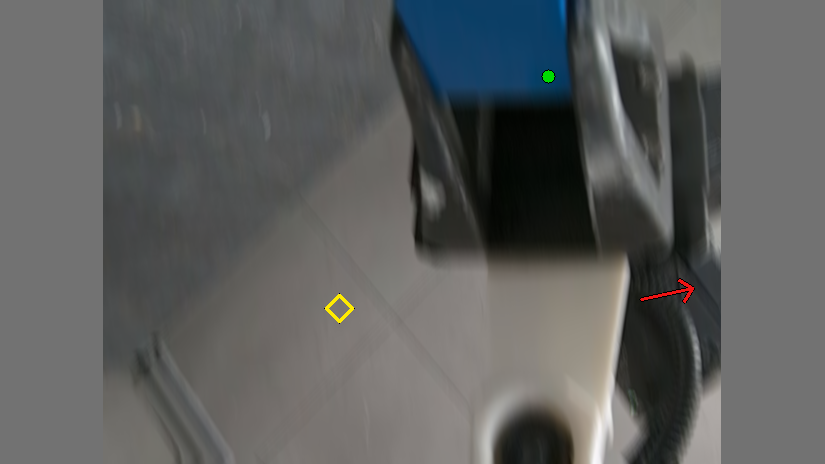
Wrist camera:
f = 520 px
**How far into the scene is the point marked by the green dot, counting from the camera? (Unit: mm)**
100

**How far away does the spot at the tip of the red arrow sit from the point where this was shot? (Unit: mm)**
205

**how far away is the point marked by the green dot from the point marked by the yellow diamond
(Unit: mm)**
663

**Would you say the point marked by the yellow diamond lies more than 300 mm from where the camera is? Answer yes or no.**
Yes.

